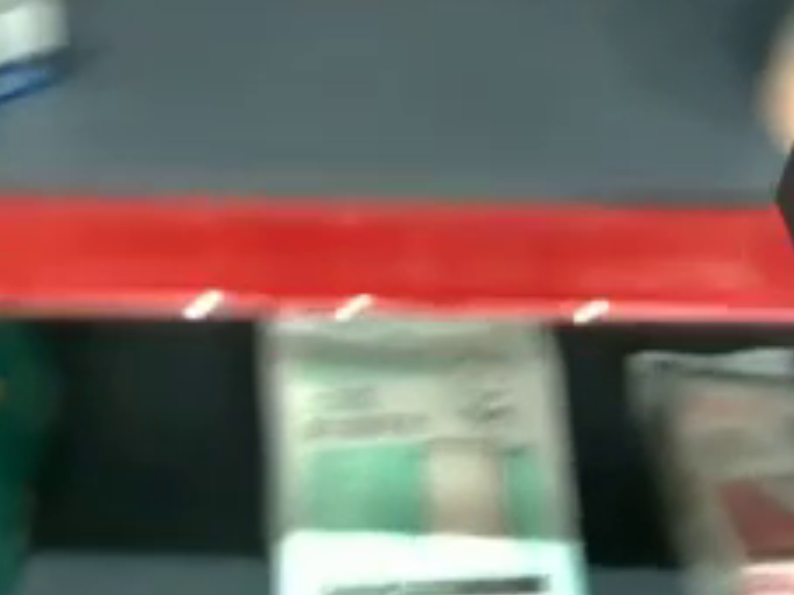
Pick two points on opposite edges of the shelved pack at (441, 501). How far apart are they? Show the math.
Physical size ≈ 17.3 cm
Edge pixels: (269, 510), (570, 495)
Size in pixels = √((570 − 269)² + (510 − 495)²) = 301 px
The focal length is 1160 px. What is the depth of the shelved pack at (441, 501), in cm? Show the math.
Distance = focal length × physical size / size in pixels = 1160 × 17.3 / 301 = 66.7 cm
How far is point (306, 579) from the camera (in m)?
0.644
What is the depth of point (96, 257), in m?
0.393
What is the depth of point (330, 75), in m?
0.439
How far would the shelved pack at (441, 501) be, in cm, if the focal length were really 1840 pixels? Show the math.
Distance = focal length × physical size / size in pixels = 1840 × 17.3 / 301 = 105.8 cm
